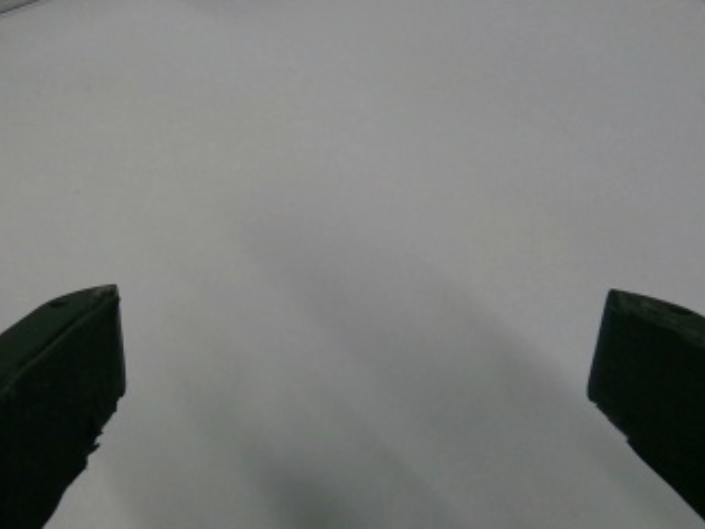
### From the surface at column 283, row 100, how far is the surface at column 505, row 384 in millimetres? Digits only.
160

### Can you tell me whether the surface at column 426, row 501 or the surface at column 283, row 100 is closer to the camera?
surface at column 426, row 501

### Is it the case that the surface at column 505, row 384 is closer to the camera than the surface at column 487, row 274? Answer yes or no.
yes

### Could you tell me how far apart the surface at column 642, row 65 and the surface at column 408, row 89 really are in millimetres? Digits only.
121

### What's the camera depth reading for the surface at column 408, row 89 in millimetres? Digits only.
237

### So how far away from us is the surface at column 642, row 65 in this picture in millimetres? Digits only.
256

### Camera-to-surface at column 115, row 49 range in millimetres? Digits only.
248

